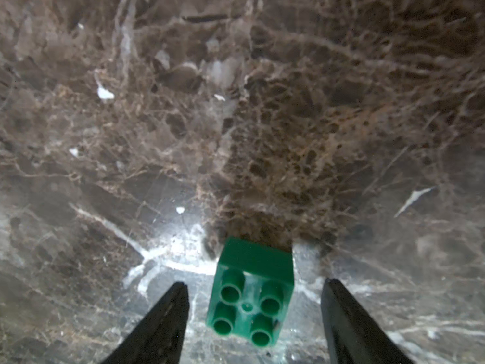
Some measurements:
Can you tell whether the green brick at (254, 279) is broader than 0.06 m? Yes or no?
No

